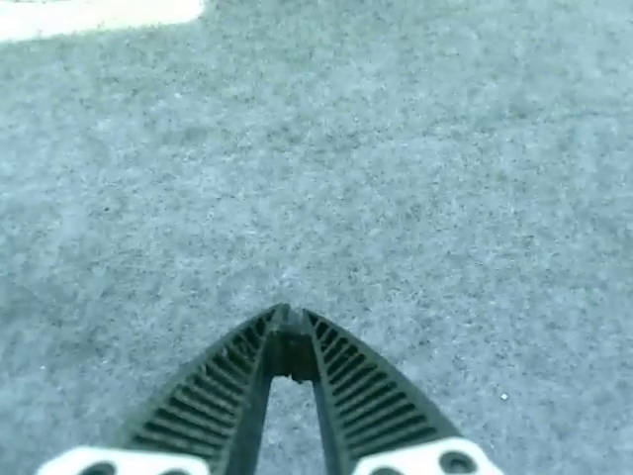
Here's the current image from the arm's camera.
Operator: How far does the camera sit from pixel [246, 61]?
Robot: 8.8 in
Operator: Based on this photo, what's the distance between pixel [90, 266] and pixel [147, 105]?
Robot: 3.2 in
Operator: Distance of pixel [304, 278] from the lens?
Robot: 6.9 in
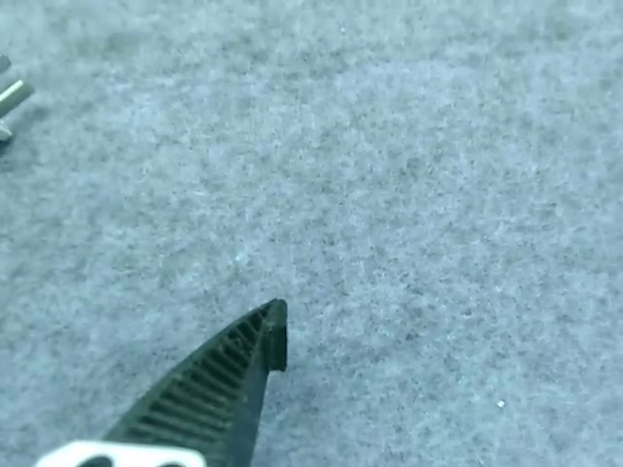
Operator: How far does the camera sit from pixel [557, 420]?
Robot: 5.1 in
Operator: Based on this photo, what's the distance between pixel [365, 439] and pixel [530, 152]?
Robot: 4.1 in
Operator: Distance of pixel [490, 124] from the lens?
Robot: 5.8 in
